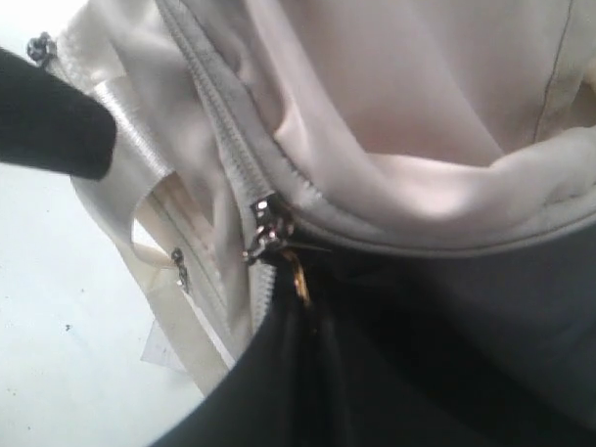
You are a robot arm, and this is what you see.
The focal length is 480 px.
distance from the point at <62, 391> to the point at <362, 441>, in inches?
About 12.2 inches, straight-line.
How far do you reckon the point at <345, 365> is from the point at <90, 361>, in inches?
11.0 inches or so.
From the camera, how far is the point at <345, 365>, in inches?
Depth: 3.3 inches.
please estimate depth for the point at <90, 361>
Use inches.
About 12.5 inches from the camera.
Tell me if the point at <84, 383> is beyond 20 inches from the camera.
no
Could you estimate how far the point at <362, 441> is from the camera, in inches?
Its depth is about 2.5 inches.
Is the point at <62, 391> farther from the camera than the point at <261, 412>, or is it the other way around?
The point at <62, 391> is the more distant one.
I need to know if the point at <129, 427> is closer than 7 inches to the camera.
no
